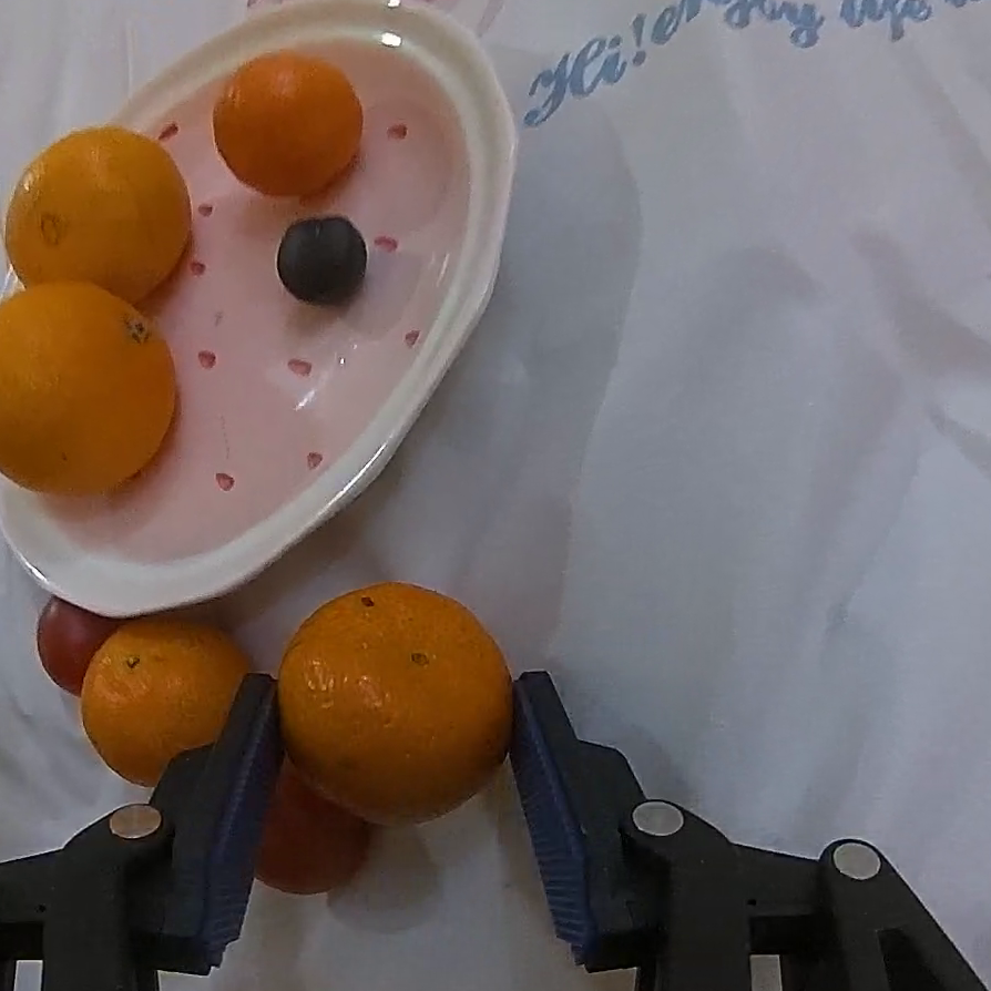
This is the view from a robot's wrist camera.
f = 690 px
If the arm on the image's right takes whichever of the two is further right, which does it take, the red tomato @ 69,634 or the small orange fruit @ 389,684?
A: the small orange fruit B: the red tomato
Answer:
A
Suppose the red tomato @ 69,634 gets carried past the small orange fruit @ 389,684 to its far side. Would it go left or right across the image?
A: right B: left
Answer:
A
Suppose scene points in front of the lens get negative z values. Which object's z is the minimum of the two, the red tomato @ 69,634 or the small orange fruit @ 389,684?
A: the small orange fruit B: the red tomato
Answer:
B
